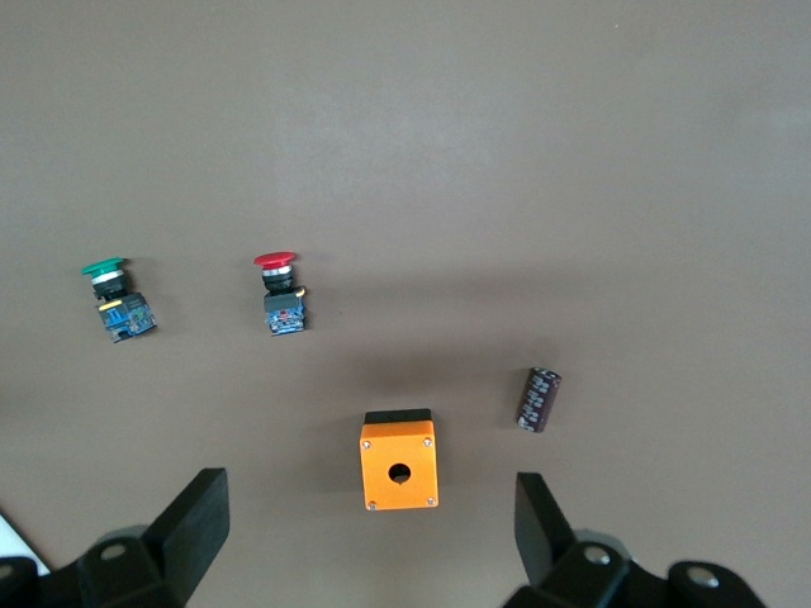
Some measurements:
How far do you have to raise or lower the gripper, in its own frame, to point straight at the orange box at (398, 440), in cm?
Shift 10.4cm down.

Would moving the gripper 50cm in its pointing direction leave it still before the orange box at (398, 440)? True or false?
False.

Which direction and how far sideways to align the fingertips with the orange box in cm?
It comes to 0.4cm right.

